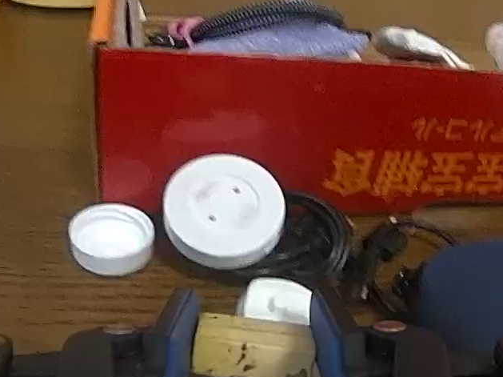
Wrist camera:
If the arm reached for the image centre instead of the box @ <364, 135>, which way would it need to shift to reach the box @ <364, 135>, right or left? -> right
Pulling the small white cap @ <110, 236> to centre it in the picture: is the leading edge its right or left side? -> right
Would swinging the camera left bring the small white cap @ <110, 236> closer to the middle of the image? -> yes
